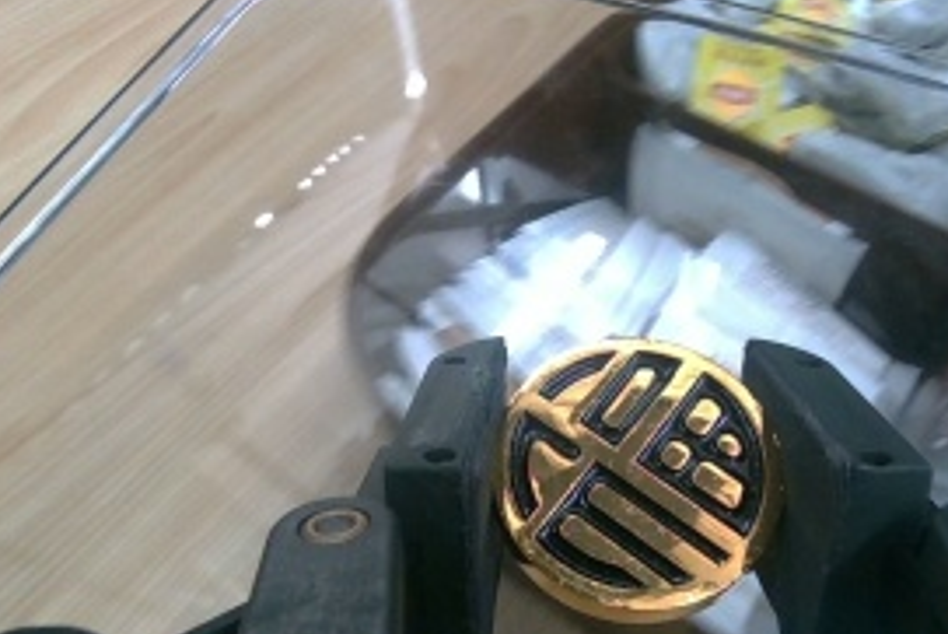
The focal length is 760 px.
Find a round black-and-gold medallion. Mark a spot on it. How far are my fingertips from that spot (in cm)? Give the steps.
Where the fingertips would meet: at (617, 429), depth ≈ 11.4 cm
Round black-and-gold medallion: at (638, 471), depth ≈ 9.4 cm
Ahead = object depth − fingertip depth = 9.4 − 11.4 = -2.0 cm
Right of the fingertips ≈ 0.1 cm
Down from the fingertips ≈ 0.4 cm
Total distance = √(ahead² + right² + down²) = √((-2.0)² + 0.1² + 0.4²) = 2.0 cm
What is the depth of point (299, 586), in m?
0.062
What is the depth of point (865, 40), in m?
0.240
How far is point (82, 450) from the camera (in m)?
0.219
